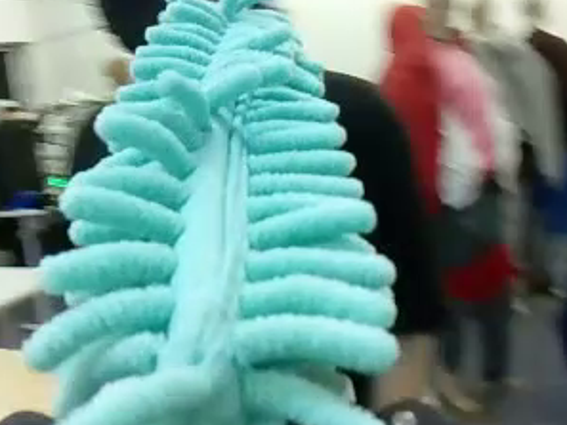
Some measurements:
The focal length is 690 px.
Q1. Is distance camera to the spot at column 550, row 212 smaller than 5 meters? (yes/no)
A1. Yes

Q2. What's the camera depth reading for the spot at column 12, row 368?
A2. 0.56 meters

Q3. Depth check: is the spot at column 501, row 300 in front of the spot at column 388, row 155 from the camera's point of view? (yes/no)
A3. No

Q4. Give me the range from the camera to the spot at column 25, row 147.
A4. 6.15 meters

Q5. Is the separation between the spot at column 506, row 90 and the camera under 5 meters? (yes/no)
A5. Yes

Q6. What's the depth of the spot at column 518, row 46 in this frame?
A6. 3.07 meters

